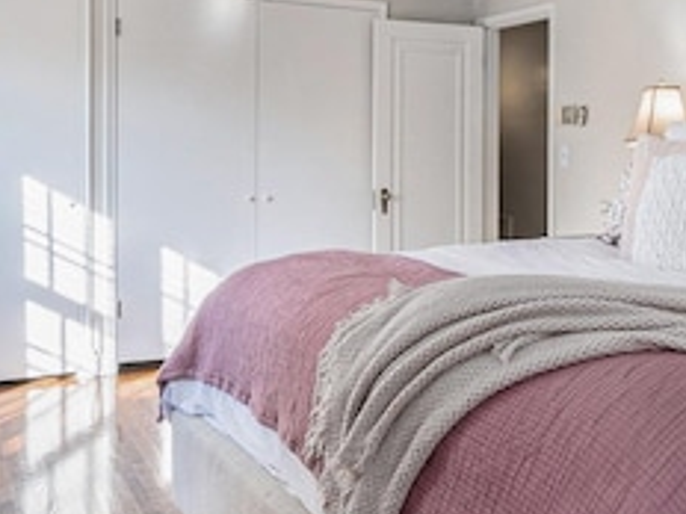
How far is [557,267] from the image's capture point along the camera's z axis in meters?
2.60

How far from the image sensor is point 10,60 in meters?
4.56

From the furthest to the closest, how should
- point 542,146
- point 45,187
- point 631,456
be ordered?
point 542,146 → point 45,187 → point 631,456

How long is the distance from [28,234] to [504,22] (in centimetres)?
293

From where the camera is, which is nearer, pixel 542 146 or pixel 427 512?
pixel 427 512

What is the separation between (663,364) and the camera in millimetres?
1297

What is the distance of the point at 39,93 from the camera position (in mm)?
4632

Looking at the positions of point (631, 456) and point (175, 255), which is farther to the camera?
point (175, 255)

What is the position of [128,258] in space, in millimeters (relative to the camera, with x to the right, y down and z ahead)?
(-1093, -17, 4921)

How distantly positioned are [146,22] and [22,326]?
1664 mm

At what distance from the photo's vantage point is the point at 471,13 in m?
5.60

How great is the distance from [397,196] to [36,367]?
2.14 m

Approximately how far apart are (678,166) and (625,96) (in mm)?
1894

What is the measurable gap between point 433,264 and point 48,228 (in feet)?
9.10

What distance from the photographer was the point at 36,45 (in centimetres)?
461

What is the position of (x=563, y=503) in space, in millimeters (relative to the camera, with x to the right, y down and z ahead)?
(302, 328, 1213)

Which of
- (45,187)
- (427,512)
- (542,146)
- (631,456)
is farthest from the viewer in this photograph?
(542,146)

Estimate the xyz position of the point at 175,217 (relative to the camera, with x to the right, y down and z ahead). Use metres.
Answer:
(-0.87, -0.24, 4.98)

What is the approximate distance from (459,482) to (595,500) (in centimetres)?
27

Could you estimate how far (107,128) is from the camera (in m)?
4.76

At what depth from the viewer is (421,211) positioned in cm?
551

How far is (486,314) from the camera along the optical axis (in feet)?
4.96

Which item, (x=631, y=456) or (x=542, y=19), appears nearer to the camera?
(x=631, y=456)
